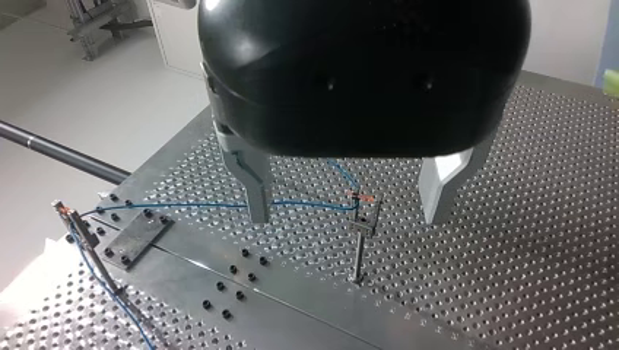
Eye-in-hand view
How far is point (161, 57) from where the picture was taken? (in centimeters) 232.7 cm
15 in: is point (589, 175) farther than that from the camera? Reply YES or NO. YES
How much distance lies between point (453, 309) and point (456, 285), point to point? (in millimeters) 39 mm
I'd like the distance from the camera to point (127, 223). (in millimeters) 670 mm
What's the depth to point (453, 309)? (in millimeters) 572 mm
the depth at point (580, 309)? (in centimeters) 57.2 cm
